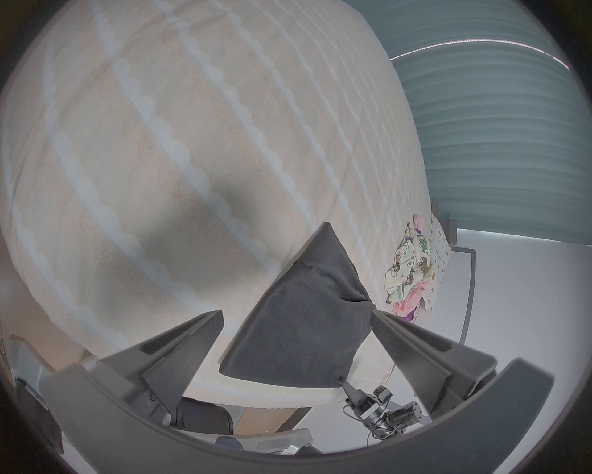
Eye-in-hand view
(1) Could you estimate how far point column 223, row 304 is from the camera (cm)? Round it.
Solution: 14 cm
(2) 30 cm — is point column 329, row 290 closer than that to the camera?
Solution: yes
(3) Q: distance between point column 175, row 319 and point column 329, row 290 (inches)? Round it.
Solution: 7 in
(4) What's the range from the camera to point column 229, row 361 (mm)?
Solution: 133 mm
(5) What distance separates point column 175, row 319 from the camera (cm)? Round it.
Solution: 11 cm
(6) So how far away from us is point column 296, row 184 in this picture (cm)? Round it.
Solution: 18 cm
